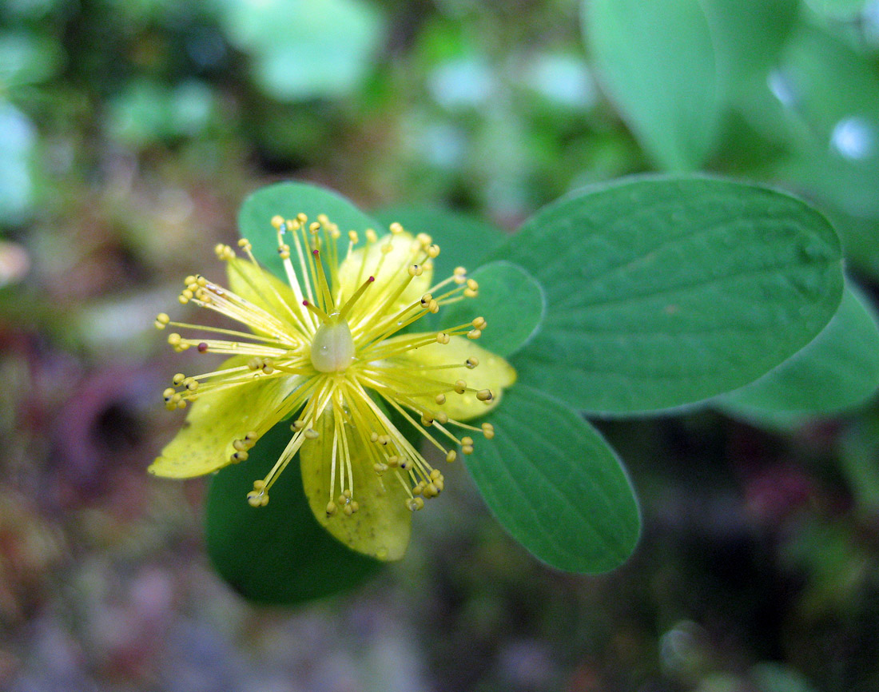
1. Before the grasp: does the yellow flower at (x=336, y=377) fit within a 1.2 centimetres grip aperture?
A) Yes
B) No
B)
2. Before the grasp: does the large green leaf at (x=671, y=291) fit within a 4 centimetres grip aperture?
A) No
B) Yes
B)
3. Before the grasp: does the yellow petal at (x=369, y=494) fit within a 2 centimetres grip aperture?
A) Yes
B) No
A)
